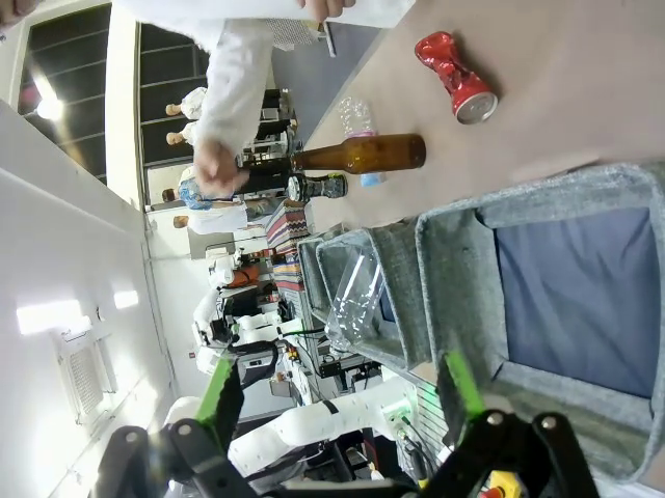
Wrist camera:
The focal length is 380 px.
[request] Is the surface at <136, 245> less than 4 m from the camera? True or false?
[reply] false
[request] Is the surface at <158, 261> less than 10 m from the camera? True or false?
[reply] true
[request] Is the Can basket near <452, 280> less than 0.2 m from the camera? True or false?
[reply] false
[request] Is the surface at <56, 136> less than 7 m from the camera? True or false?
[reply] true
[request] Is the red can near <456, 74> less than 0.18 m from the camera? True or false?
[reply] false
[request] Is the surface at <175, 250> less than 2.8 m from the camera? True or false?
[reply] false
